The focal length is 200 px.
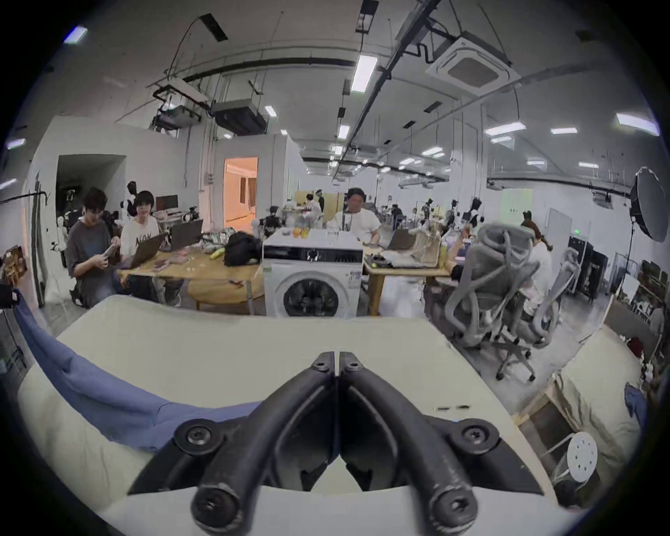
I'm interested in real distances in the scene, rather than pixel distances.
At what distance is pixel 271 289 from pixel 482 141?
279.51 inches

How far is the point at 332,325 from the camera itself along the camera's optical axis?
0.871 m

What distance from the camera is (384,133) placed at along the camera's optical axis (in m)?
6.537

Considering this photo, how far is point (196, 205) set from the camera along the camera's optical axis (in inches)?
181.43

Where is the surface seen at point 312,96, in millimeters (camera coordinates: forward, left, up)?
(4816, 711, 5533)

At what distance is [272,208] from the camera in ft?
7.539

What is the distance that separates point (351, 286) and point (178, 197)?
592.7 centimetres

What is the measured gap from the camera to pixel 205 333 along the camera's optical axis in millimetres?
693

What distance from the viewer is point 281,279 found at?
113.7 centimetres

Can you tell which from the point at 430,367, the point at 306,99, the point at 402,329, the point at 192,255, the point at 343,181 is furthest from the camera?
the point at 343,181

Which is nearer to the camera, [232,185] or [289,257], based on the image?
[289,257]

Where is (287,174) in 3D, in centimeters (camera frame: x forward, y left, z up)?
(562.8, 147.7, 291.1)

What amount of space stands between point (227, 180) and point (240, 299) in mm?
5596

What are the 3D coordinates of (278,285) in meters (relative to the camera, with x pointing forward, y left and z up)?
(1.153, 0.338, -0.106)

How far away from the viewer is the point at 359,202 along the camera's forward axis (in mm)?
2100

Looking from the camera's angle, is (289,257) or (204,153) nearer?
(289,257)

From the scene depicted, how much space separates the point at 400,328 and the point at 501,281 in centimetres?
64.6

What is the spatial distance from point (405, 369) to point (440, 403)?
18.4cm

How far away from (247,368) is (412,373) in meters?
0.562

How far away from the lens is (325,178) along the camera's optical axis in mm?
7059

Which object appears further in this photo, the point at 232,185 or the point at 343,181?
the point at 343,181

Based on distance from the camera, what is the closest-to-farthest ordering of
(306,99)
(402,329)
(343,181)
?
(402,329)
(306,99)
(343,181)

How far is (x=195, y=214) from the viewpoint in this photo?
2.940m
